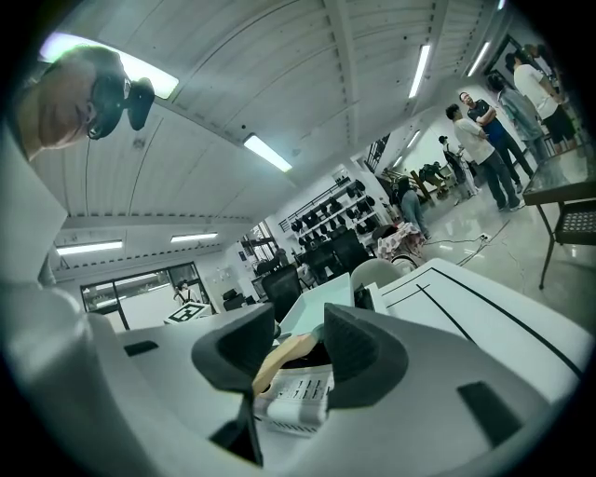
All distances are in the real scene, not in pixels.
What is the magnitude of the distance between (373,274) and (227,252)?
14.552 feet

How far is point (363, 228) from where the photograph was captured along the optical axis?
2.664m

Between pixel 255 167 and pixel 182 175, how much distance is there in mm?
1251

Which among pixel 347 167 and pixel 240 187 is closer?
pixel 240 187

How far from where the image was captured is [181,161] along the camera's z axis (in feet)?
4.668

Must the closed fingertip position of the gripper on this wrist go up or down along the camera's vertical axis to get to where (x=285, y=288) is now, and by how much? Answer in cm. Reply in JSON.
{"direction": "down", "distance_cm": 44.8}

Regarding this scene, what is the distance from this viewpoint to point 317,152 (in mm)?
2892

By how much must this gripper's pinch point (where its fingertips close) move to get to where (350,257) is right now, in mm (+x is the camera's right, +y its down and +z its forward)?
(857, 242, 2023)

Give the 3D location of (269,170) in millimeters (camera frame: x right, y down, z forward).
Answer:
(-548, -1376, 2659)

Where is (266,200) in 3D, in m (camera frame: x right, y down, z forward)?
(-0.840, -1.073, 3.832)

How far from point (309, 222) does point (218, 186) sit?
2.013m

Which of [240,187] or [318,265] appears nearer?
[318,265]

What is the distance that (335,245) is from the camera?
224.2cm

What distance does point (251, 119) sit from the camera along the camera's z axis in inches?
58.30

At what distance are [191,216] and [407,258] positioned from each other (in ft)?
12.073

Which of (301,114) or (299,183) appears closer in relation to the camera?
(301,114)

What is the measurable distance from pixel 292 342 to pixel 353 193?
307.8 centimetres

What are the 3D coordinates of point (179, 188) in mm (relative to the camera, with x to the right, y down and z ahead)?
(-1863, -799, 1782)

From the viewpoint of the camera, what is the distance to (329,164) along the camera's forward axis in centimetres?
338.2

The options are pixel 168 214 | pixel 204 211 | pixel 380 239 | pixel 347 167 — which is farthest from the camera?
pixel 347 167

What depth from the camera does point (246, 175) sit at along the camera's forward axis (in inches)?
97.37

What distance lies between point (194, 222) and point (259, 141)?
7.157 ft

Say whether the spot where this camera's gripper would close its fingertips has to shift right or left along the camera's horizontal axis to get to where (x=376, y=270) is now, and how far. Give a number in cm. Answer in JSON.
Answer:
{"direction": "right", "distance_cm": 45.3}

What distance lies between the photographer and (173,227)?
2405 millimetres

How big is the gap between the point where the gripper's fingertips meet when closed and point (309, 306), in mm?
291

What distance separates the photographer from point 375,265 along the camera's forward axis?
71.9cm

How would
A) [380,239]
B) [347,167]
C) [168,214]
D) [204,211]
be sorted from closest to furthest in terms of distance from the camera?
[380,239] < [168,214] < [204,211] < [347,167]
